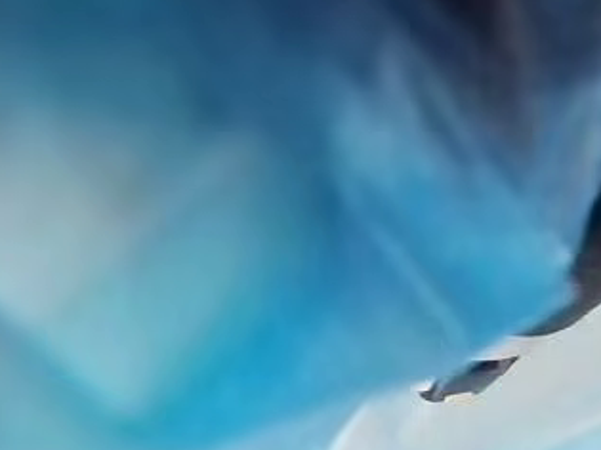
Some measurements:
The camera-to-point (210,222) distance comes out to 134 mm.
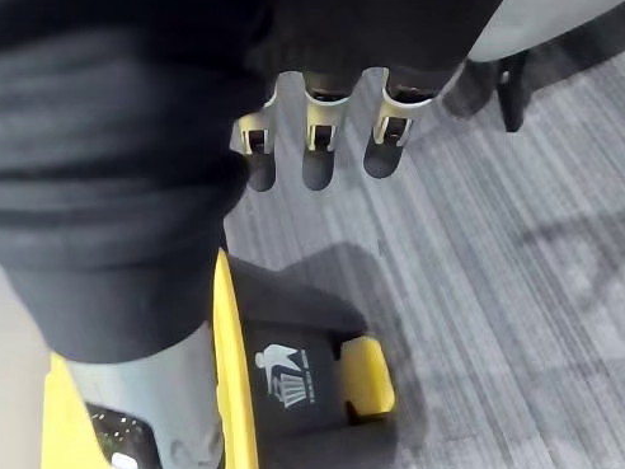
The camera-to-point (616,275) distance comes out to 529 mm.
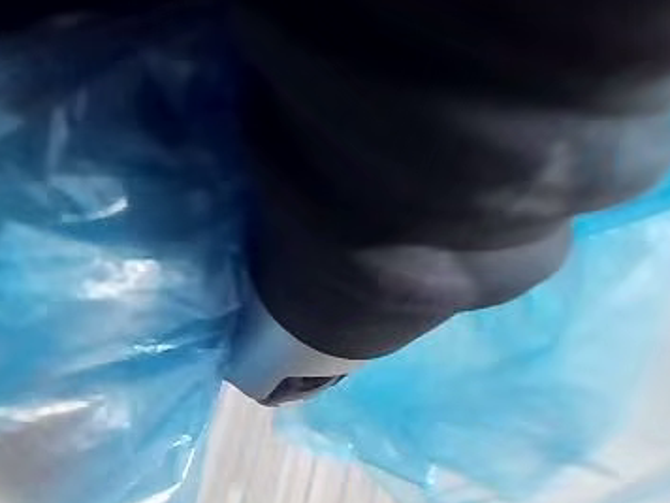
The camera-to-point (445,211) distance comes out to 63 mm.
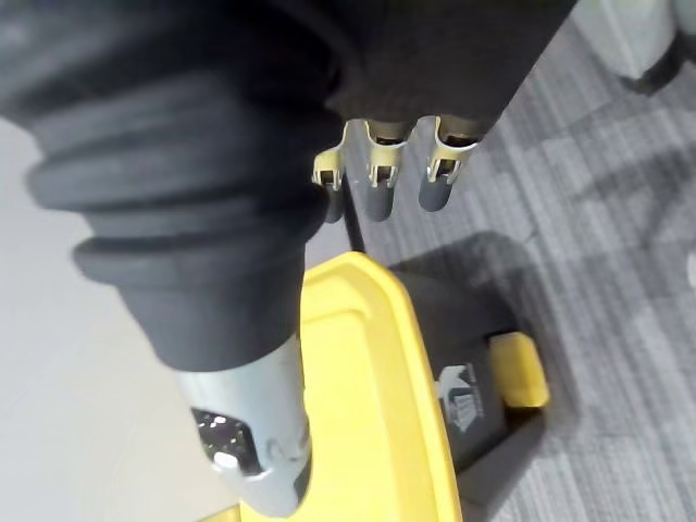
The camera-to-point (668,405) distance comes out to 435 mm.
